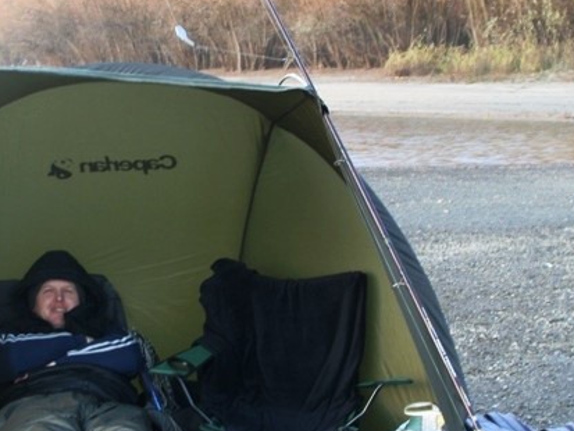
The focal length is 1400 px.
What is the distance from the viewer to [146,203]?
5807 mm

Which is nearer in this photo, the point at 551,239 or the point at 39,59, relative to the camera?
the point at 551,239

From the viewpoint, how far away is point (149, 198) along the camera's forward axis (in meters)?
5.79

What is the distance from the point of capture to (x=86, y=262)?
18.9 feet

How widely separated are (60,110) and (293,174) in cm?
97

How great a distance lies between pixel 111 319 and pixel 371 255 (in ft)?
3.33

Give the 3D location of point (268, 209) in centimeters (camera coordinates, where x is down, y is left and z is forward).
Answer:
(-3, 8, 579)

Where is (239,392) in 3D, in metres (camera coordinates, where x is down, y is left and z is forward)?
(0.67, 0.18, 5.29)

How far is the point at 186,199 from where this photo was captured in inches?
230

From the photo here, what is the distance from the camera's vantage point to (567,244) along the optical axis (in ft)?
33.6

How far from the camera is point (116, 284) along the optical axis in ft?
19.1

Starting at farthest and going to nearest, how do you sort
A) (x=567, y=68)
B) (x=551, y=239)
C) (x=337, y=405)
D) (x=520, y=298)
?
1. (x=567, y=68)
2. (x=551, y=239)
3. (x=520, y=298)
4. (x=337, y=405)

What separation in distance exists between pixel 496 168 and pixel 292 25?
822 inches

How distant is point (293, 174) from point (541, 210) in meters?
6.90

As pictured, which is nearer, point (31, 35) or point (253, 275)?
point (253, 275)

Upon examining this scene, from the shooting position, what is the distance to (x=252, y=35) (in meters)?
37.4

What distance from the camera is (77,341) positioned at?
505 cm

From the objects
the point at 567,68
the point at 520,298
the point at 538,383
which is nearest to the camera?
the point at 538,383

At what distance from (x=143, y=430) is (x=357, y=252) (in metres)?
1.15

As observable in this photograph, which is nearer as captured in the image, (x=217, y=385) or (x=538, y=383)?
(x=217, y=385)

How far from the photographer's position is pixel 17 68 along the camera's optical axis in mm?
4325

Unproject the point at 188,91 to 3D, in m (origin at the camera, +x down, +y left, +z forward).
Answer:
(-0.50, 0.40, 5.62)

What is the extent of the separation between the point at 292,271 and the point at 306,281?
0.31m
